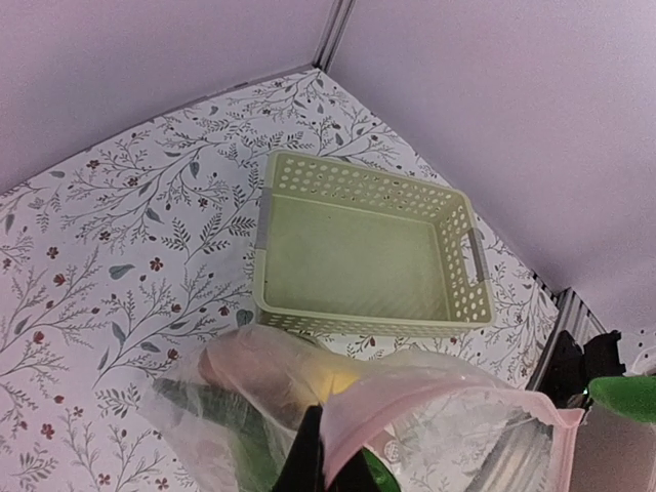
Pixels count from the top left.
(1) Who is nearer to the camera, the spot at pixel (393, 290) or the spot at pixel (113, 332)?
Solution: The spot at pixel (113, 332)
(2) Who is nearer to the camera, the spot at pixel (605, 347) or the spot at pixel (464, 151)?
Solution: The spot at pixel (605, 347)
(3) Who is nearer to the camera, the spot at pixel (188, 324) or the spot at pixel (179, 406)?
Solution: The spot at pixel (179, 406)
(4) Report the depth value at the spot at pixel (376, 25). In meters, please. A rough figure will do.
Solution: Approximately 0.60 m
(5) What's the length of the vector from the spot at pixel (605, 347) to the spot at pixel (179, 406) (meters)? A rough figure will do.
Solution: Approximately 0.55 m
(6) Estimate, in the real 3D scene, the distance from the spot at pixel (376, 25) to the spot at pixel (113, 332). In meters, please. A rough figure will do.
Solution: Approximately 0.68 m
